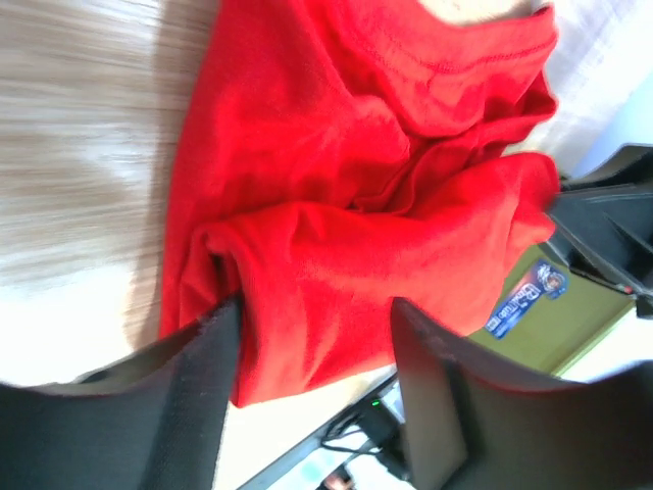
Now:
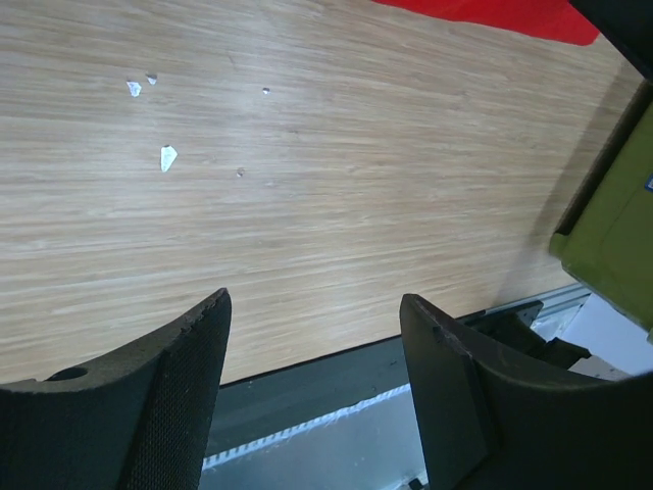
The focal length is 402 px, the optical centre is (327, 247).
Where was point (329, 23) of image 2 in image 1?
hidden
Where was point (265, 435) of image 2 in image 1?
out of view
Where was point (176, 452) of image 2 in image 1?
on the gripper
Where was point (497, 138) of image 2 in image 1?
hidden
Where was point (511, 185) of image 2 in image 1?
hidden
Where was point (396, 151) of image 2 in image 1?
hidden
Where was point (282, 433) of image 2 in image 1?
out of view
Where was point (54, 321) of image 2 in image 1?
out of view
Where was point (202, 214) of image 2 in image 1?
out of view
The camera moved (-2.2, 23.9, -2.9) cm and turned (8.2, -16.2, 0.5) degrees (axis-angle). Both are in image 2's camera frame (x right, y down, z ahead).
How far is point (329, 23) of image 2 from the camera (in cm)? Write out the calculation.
Match in image 1: hidden, so can't triangulate
Depth ≈ 24.0 cm
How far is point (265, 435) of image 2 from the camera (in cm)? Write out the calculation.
Match in image 1: out of view, so can't triangulate
Depth ≈ 45.4 cm
